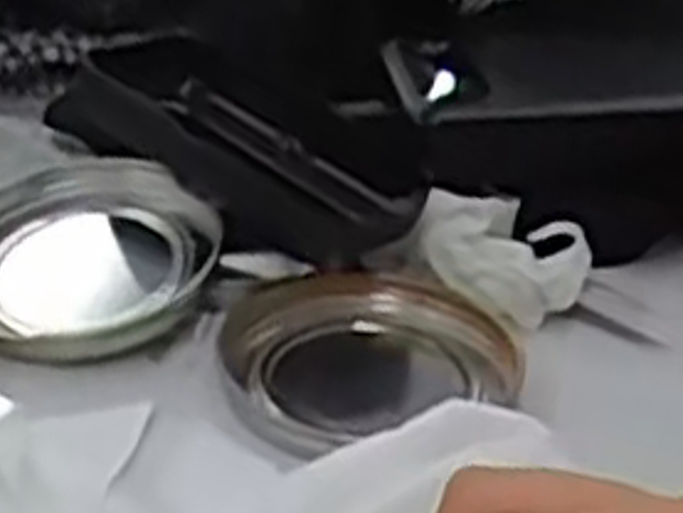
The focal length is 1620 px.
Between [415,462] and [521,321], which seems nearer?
[415,462]

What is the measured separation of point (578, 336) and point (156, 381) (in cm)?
11.9

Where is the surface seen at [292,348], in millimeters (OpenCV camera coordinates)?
(-13, 25, 443)

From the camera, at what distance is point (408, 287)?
1.483 feet

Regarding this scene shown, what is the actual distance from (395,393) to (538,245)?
2.51 inches

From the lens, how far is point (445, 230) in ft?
1.517

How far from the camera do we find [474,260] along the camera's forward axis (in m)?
0.457

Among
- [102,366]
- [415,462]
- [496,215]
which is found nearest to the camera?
[415,462]

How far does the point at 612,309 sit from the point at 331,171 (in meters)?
0.092

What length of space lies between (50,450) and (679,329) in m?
0.180

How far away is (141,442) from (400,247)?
4.38 inches

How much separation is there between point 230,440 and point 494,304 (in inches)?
3.62

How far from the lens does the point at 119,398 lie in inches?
16.09

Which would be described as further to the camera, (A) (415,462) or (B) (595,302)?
(B) (595,302)

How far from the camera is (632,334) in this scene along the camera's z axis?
45.3 centimetres

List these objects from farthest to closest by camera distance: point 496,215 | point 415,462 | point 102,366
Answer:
point 496,215 → point 102,366 → point 415,462

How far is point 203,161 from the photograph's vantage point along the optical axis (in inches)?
17.90

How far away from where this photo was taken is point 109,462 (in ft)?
1.247

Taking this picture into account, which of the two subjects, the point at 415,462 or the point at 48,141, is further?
the point at 48,141

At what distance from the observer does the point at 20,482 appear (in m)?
0.372

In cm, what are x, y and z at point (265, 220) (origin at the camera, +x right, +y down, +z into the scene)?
(-2.1, -1.0, 45.3)

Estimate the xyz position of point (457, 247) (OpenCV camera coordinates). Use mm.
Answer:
(33, -2, 459)

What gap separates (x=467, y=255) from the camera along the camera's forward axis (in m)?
0.458
